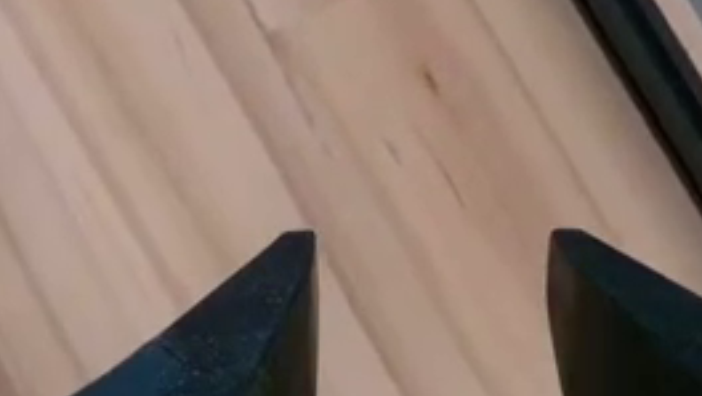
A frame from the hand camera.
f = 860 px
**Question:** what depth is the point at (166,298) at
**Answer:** about 12.6 inches

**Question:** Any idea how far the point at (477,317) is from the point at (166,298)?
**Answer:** about 4.5 inches

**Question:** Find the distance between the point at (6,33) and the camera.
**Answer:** about 12.6 inches

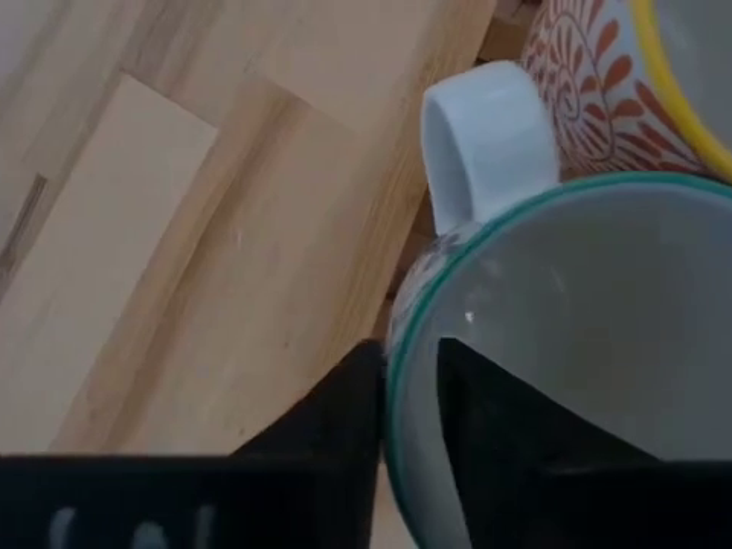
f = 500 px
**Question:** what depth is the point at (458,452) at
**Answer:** about 3.5 inches

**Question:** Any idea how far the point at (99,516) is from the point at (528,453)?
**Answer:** about 1.8 inches

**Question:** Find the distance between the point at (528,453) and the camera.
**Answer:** about 2.4 inches

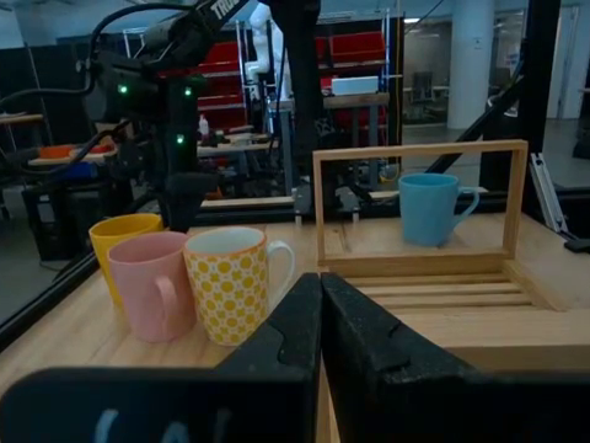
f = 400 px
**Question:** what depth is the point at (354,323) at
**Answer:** about 3.0 inches

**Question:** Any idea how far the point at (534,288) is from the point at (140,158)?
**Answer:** about 19.2 inches

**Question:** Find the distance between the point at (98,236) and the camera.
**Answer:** about 19.6 inches

